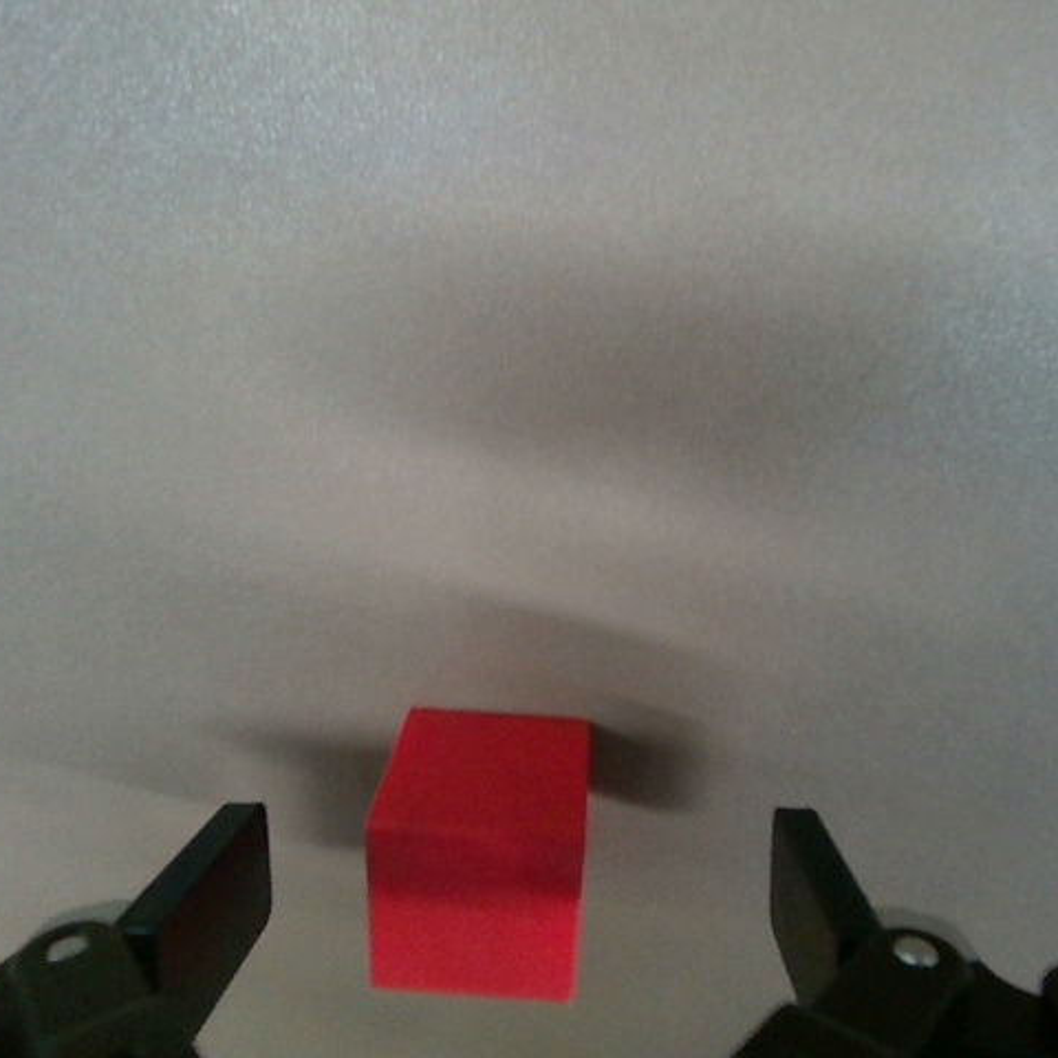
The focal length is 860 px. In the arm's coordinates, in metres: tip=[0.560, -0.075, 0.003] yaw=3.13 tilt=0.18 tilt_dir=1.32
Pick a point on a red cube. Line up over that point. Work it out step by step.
Red cube: at (477, 821)
Going straight down, the gripper lands at: (521, 860)
Error right in the picture ~ -0.003 m
Error up in the picture ~ 0.028 m
Picture right, in the arm's axes = (cos(yaw), sin(yaw)) = (cos(3.13), sin(3.13)) = (-1.000, 0.012)
Picture up, in the arm's axes = (-sin(yaw), cos(yaw)) = (-0.012, -1.000)
Move = error right * picture right + error up * picture up = -0.003 * (-1.000, 0.012) + 0.028 * (-0.012, -1.000) = (0.003, -0.028) m
Target = tip + move = (0.560, -0.075) + (0.003, -0.028) = (0.563, -0.103) m
Length of the move = sqrt(0.003**2 + (-0.028)**2) = 0.028 m
Already lined up (within 0.02 m)? 0.028 >= 0.02, so no
